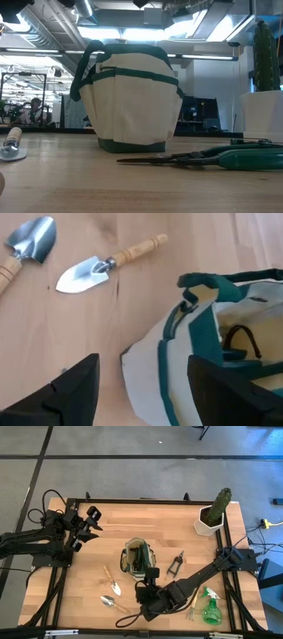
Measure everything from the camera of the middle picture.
Along the gripper's pointing direction, would the bag at (246, 356) lie beyond a 10 cm advance? Write 1 for yes and 0 for no. 1
The wooden-handled trowels at (108, 265): nearer than 40 cm to the end effector's fingertips? Write 1 for yes and 0 for no. 1
The bag at (246, 356), left of the hand or right of it? right
